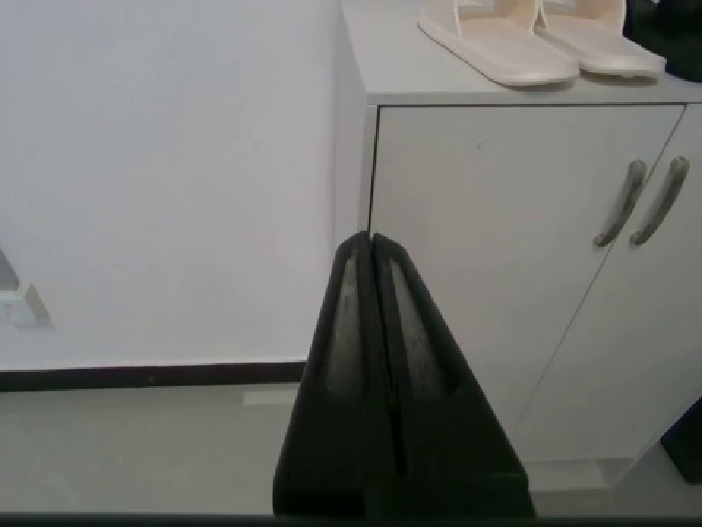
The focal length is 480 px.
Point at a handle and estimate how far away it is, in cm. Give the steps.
Position in the image: (631, 191)
Edge pixels: (603, 246), (643, 163)
Size in the image = √((643 - 603)² + (246 - 163)²) = 92 px
Real size ≈ 9.1 cm
Distance from the camera = focal length · real size / size in the image = 480 · 9.1 / 92 = 47.5 cm
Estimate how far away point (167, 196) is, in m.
0.76
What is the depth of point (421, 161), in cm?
40.9
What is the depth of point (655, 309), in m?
0.58
